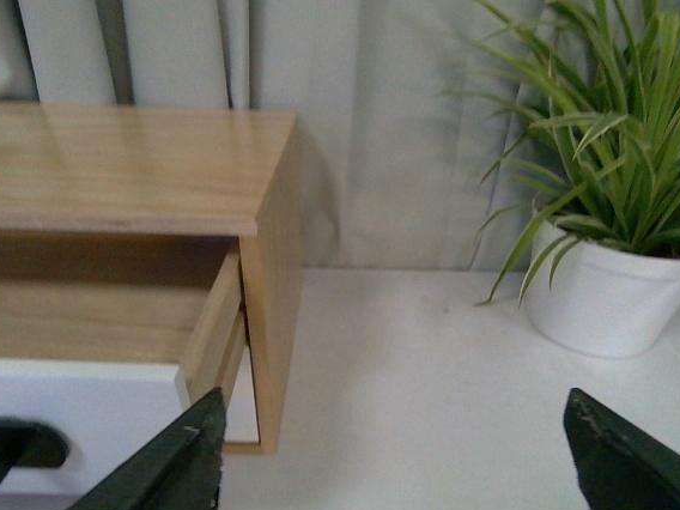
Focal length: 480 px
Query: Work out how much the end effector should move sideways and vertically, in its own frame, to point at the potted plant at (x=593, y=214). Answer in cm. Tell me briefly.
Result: You'd move 22 centimeters to the right and 9 centimeters down.
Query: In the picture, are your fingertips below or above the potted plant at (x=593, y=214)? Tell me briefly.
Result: In the picture, the fingertips are below the potted plant at (x=593, y=214).
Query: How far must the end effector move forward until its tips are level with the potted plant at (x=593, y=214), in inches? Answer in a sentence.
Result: Moving straight along its axis, the tool tip reaches the level of the potted plant at (x=593, y=214) after 14 inches.
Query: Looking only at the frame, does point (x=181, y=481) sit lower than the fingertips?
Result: Yes.
